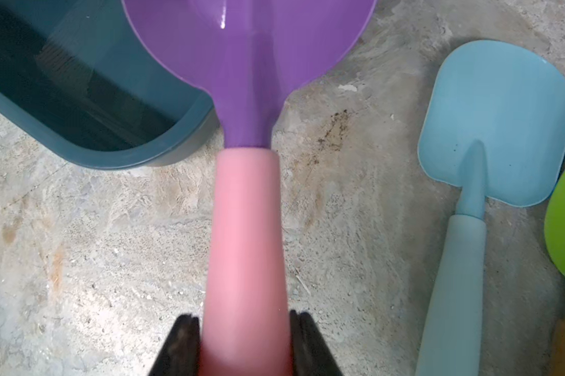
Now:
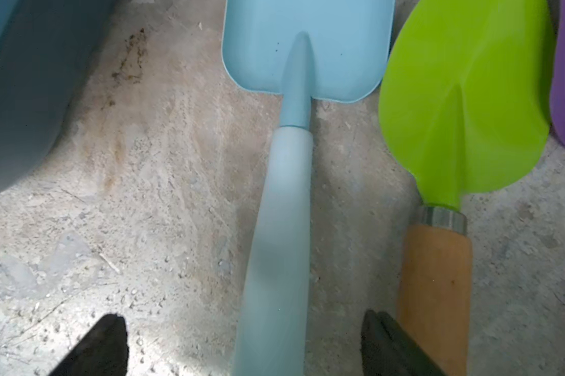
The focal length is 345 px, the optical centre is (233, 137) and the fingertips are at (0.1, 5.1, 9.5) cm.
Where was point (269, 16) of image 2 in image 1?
[457, 124]
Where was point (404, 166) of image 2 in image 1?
[558, 268]
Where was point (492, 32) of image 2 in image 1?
out of view
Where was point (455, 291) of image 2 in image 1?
out of view
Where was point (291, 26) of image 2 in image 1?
[472, 135]
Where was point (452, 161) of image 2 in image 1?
out of view
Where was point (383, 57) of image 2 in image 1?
[553, 178]
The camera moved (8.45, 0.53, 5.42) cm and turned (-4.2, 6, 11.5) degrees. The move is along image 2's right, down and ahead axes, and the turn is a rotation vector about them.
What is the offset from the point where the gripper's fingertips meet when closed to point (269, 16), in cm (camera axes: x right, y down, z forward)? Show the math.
Match in image 1: (457, 124)
Lens distortion: small
With the camera's turn undone = (457, 124) rotated by (4.2, -6, -11.5) degrees = (402, 61)
Parallax in x = 402 - 269 = 133 px
Pixels from centre = 402 - 233 = 169 px
Depth = (focal length * move right - pixels from centre * move ahead) / parallax = (345 * 8.45 - 169 * 5.42) / 133 = (2915.25 - 915.98) / 133 = 1999.27 / 133 = 15.0 cm
Right of the camera ~ 1.5 cm
Down from the camera ~ -4.9 cm
Offset = (right, down, depth) - fingertips = (1.5, -4.9, 15.0) - (0.1, 5.1, 9.5) = (1.4, -10.0, 5.5) cm
Between the fingers? no
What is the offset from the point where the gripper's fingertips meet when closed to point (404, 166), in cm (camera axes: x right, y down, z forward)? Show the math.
Match in image 1: (558, 268)
Lens distortion: small
With the camera's turn undone = (558, 268) rotated by (4.2, -6, -11.5) degrees = (506, 174)
Parallax in x = 506 - 404 = 102 px
Pixels from centre = 506 - 233 = 273 px
Depth = (focal length * move right - pixels from centre * move ahead) / parallax = (345 * 8.45 - 273 * 5.42) / 102 = (2915.25 - 1479.66) / 102 = 1435.59 / 102 = 14.1 cm
Right of the camera = (x - centre x) * depth / focal length = (404 - 233) * 14.1 / 345 = 7.0 cm
Down from the camera = (y - centre y) * depth / focal length = (166 - 137) * 14.1 / 345 = 1.2 cm
Offset = (right, down, depth) - fingertips = (7.0, 1.2, 14.1) - (0.1, 5.1, 9.5) = (6.9, -3.9, 4.6) cm
Between the fingers? no
